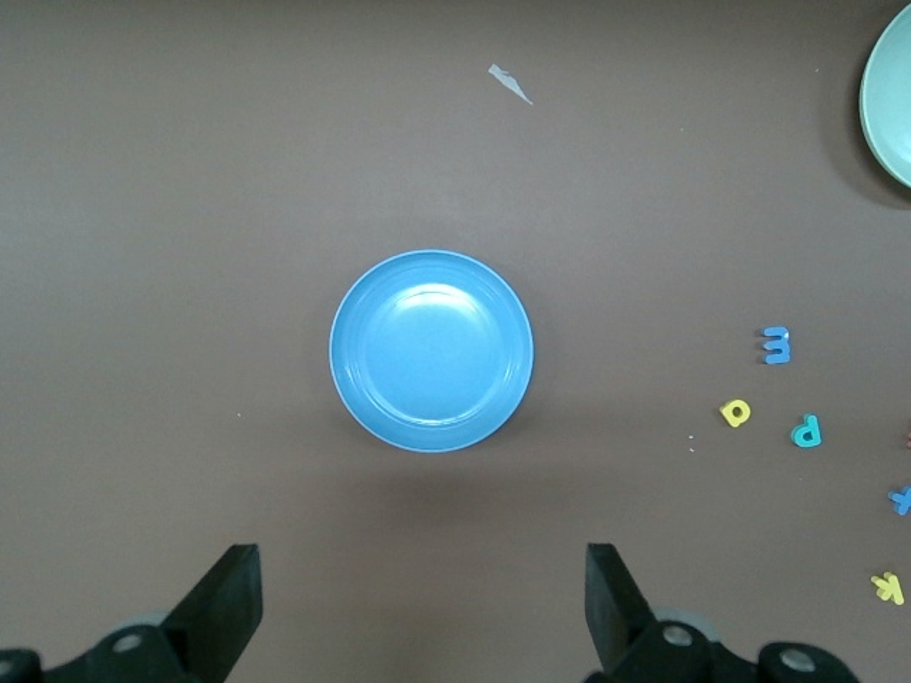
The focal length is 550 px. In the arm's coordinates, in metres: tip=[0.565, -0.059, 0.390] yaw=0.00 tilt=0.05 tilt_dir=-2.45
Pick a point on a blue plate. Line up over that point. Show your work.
Blue plate: at (432, 349)
Where the gripper would land: (463, 364)
Error right in the image ≈ -0.031 m
Error up in the image ≈ 0.016 m
Image right, in the arm's axes = (cos(yaw), sin(yaw)) = (cos(0.00), sin(0.00)) = (1.000, 0.000)
Image up, in the arm's axes = (-sin(yaw), cos(yaw)) = (0.000, 1.000)
Move = error right * image right + error up * image up = -0.031 * (1.000, 0.000) + 0.016 * (0.000, 1.000) = (-0.031, 0.016) m
Goal = tip + move = (0.565, -0.059) + (-0.031, 0.016) = (0.534, -0.043) m
Length of the move = sqrt((-0.031)^2 + 0.016^2) = 0.035 m
Lined up already (within 0.02 m)? 0.035 >= 0.02, so no
